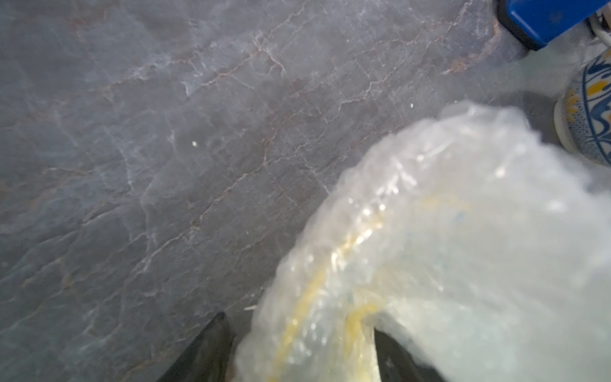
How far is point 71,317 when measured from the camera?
0.08 m

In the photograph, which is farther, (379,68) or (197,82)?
(379,68)

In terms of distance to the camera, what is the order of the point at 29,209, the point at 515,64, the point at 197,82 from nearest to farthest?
1. the point at 29,209
2. the point at 197,82
3. the point at 515,64

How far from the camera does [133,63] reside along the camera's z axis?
92mm

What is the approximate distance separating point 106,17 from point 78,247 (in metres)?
0.08

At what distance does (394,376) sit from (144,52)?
0.15m

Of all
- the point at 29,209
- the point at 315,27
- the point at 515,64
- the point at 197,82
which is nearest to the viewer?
the point at 29,209

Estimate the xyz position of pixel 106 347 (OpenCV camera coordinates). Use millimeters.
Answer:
(-70, 52, 81)

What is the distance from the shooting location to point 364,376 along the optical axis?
0.332 ft

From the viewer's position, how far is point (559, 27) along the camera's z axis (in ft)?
0.66

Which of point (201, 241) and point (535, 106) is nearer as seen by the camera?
point (201, 241)

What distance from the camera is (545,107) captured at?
0.755ft

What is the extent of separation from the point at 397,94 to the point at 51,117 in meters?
0.17

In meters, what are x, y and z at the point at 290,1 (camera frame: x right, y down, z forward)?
(-0.009, -0.097, 0.125)

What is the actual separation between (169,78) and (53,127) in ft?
0.14

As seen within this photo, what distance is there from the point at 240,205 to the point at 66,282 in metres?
0.06

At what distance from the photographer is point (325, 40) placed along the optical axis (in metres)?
0.13

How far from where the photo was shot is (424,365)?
2.64 inches

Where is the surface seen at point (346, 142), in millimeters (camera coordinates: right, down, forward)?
(23, -26, 131)

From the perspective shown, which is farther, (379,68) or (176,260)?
(379,68)

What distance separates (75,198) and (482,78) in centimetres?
26.8

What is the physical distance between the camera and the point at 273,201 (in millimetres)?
111

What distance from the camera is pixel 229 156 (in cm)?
10.4
